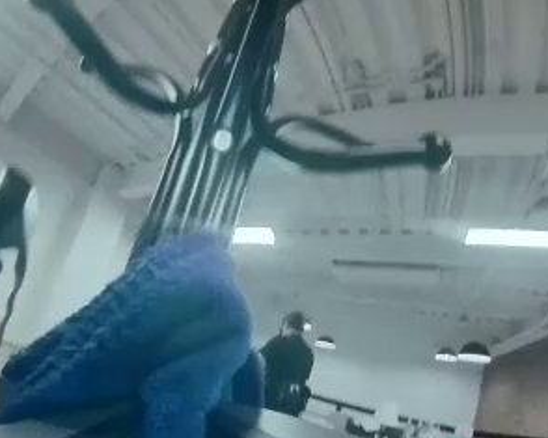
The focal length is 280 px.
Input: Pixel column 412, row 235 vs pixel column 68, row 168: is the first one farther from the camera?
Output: yes
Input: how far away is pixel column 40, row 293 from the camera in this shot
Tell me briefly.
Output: Pixel column 40, row 293 appears at a camera distance of 2.34 m.
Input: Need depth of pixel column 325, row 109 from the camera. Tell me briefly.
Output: Pixel column 325, row 109 sits 2.16 m from the camera.
